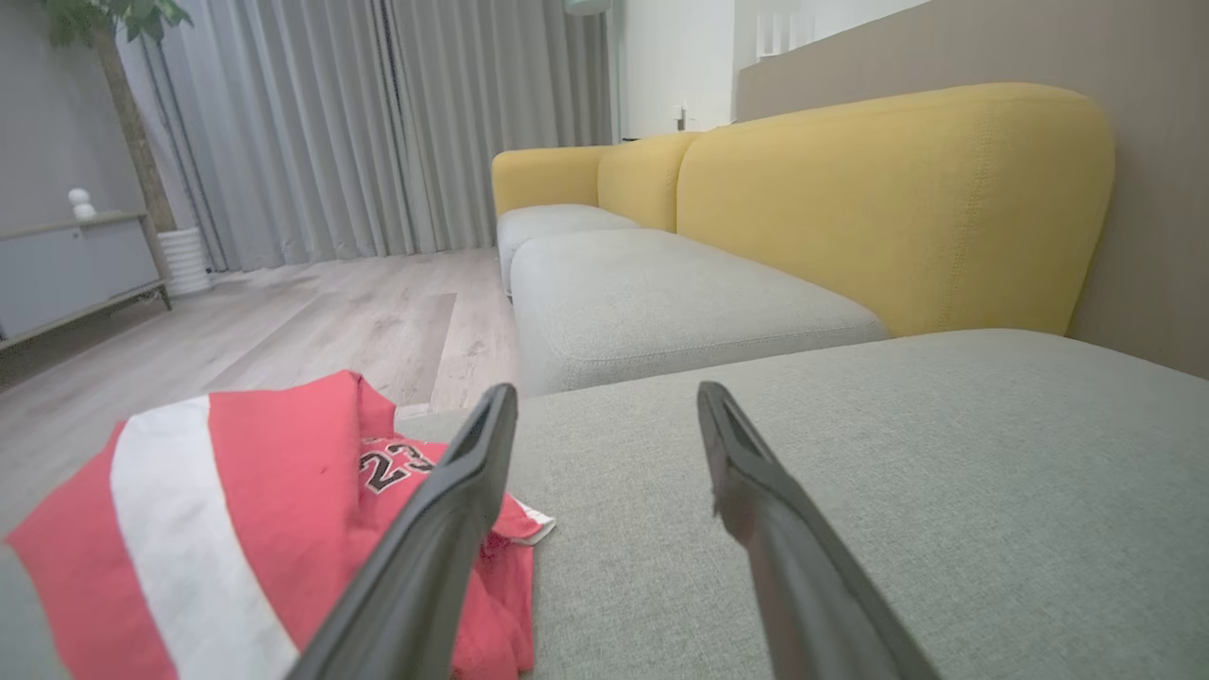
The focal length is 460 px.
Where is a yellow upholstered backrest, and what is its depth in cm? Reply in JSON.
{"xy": [921, 199], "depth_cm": 70.6}
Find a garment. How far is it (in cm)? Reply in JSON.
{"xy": [195, 549], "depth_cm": 15.3}
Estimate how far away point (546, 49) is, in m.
3.13
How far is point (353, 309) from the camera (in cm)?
210.8
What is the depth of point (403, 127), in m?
3.11
